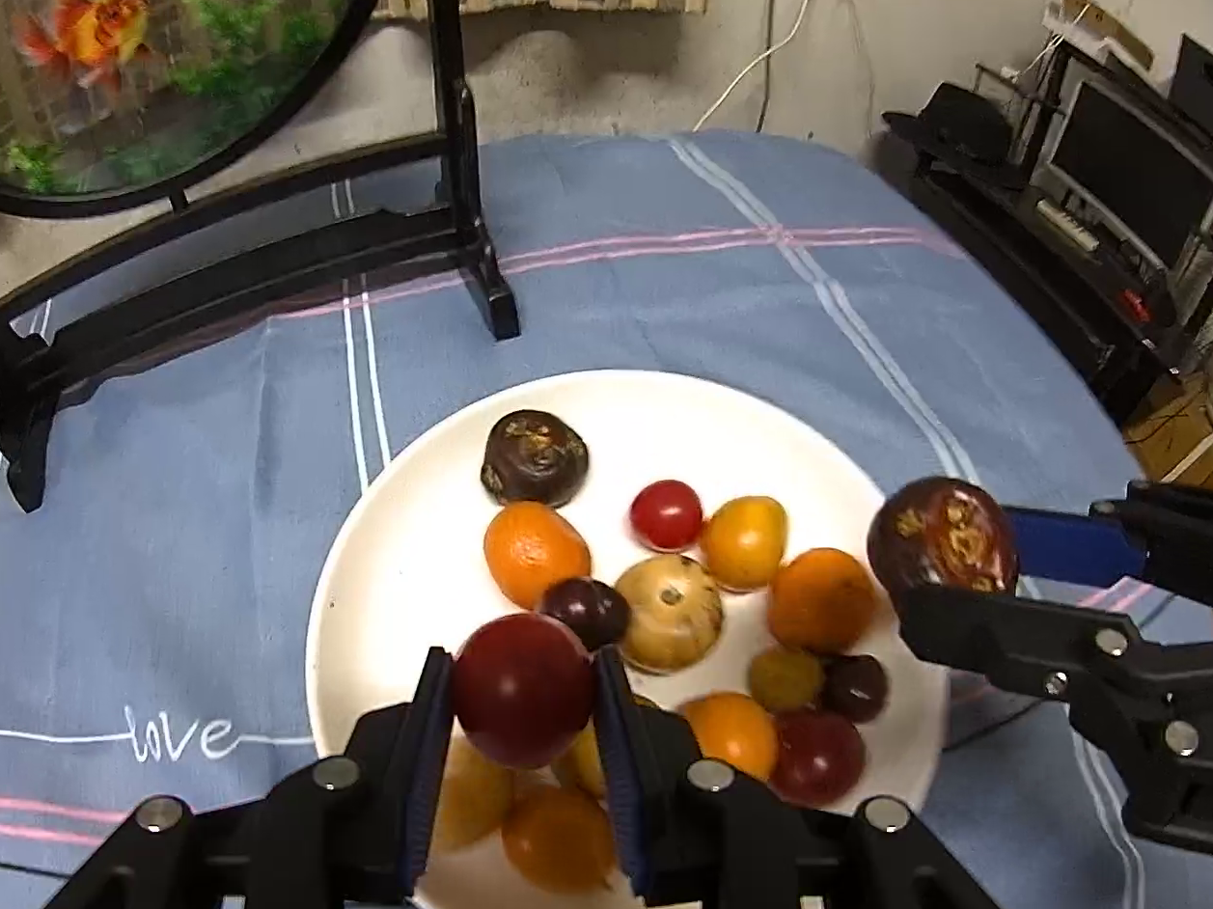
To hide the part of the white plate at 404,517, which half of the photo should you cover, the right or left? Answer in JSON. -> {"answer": "left"}
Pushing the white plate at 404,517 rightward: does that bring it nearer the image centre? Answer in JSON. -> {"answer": "yes"}
